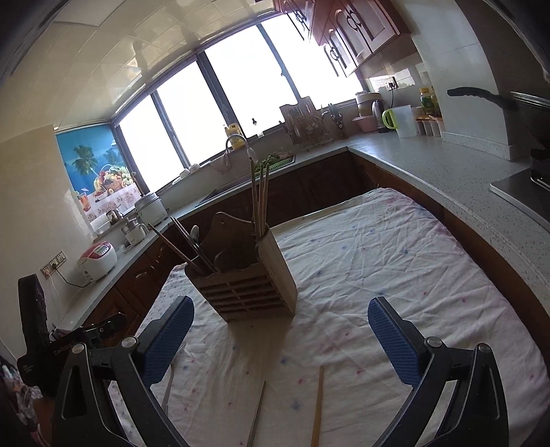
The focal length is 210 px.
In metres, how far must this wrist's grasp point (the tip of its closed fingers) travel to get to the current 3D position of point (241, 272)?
0.175

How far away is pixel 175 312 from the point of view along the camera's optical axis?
9.1cm

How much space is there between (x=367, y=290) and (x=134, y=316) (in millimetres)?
1255

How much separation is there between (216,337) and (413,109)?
1.182 m

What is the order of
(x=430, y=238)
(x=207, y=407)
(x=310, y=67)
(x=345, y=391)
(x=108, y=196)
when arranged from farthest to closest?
(x=108, y=196) > (x=310, y=67) > (x=430, y=238) > (x=207, y=407) > (x=345, y=391)

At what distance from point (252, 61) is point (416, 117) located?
159.1 cm

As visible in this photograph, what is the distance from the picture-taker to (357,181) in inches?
48.42

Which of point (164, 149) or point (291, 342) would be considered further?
point (164, 149)

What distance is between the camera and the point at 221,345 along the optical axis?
0.323 meters

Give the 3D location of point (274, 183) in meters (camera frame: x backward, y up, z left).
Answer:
(-1.302, 0.332, 0.028)

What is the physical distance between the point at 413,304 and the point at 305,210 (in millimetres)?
1166

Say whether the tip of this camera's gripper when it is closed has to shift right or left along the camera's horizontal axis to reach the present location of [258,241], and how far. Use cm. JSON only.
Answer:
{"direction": "left", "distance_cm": 3.1}

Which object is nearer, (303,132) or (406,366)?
(406,366)

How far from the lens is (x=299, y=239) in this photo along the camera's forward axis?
20.90 inches

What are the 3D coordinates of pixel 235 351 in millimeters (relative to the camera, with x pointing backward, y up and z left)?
(-302, -187, 71)

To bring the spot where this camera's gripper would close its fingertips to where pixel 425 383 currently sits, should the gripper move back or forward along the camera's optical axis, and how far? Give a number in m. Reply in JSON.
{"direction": "back", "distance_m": 0.087}

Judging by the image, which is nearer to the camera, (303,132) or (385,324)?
(385,324)

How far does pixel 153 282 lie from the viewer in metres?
1.206

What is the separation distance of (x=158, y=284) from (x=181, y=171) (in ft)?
4.342

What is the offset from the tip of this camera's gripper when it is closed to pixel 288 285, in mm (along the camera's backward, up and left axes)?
(-210, -43, -14)

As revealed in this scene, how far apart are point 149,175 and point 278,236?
226.0cm

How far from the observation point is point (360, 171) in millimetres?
1082

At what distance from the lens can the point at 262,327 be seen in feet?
1.084

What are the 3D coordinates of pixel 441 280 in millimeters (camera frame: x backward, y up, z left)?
(-240, -65, -238)

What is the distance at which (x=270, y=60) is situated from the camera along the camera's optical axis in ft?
4.817

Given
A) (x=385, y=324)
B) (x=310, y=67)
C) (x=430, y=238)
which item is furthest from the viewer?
(x=310, y=67)

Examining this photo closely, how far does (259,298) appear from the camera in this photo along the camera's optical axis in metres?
0.319
